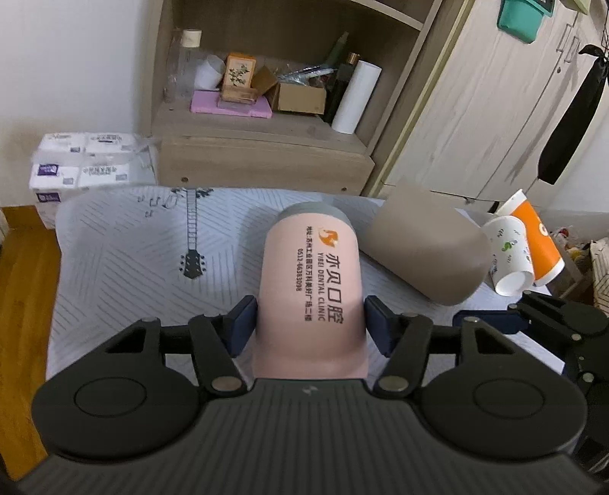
Less than 100 centimetres between the lens and the spot at (412, 161)?
yes
Less than 80 centimetres between the lens and the spot at (168, 69)?
yes
Less than 40 centimetres between the lens and the spot at (113, 306)?
yes
Less than 30 centimetres between the lens and the spot at (142, 207)?
yes
Less than 26 centimetres between the lens and the spot at (353, 63)?
no
Less than 200 centimetres between the lens and the spot at (547, 214)?
yes
What is the distance between the camera and the spot at (357, 15)?
57.2 centimetres
how far the spot at (113, 306) from the spot at (357, 15)
79.1 centimetres
